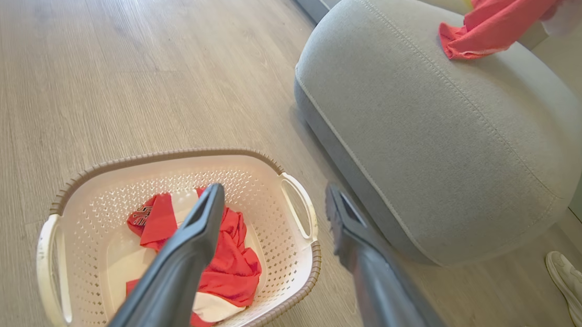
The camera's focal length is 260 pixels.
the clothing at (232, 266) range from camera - 0.394 meters
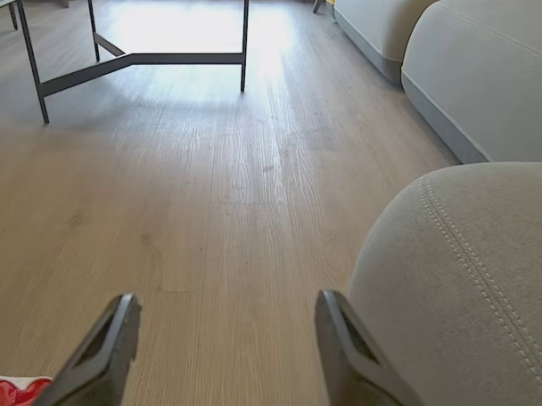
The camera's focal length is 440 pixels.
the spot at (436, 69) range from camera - 1.316 meters
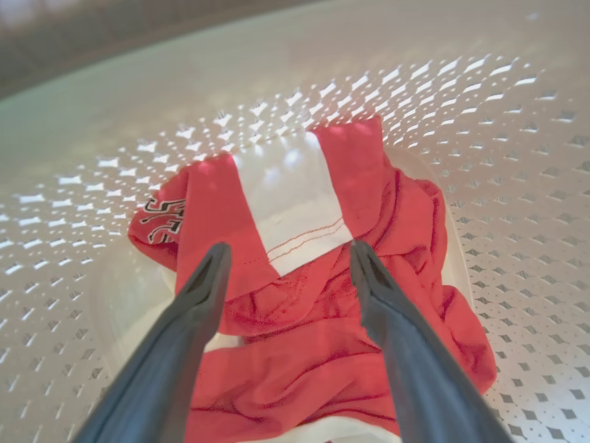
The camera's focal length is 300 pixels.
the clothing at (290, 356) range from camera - 0.183 meters
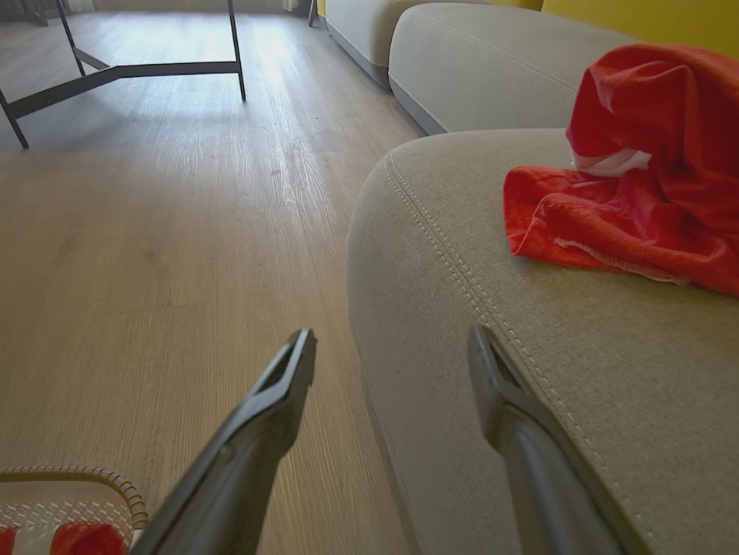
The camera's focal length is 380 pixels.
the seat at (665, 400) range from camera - 0.159 meters
